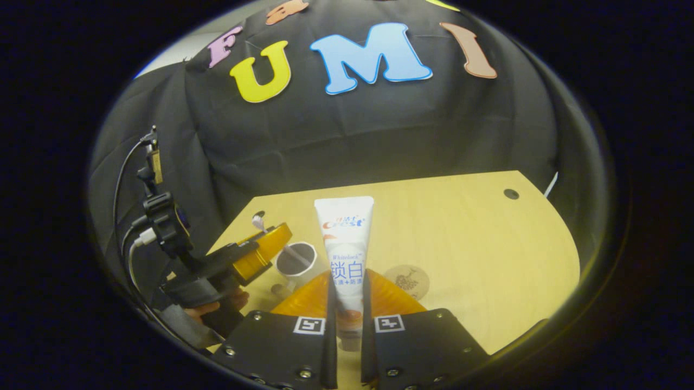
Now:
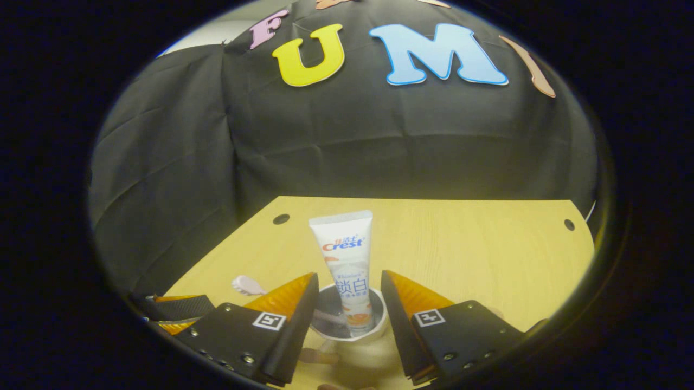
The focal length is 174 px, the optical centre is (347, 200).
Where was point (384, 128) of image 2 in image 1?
[327, 131]
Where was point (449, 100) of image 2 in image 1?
[378, 101]
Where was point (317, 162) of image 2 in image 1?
[280, 165]
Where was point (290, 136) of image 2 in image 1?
[255, 145]
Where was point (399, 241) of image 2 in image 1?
hidden
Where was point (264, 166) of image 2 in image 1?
[237, 173]
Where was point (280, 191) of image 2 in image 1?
[254, 193]
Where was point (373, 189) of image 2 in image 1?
[328, 181]
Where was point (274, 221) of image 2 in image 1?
[253, 218]
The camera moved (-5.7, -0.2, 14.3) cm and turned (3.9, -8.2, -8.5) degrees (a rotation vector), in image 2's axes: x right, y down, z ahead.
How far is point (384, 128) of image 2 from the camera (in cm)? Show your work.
Same point in image 1: (327, 131)
Lens distortion: too large to triangulate
Depth by eye ≈ 47.4 cm
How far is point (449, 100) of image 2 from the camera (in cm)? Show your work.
Same point in image 1: (378, 101)
Lens distortion: too large to triangulate
Depth by eye ≈ 33.6 cm
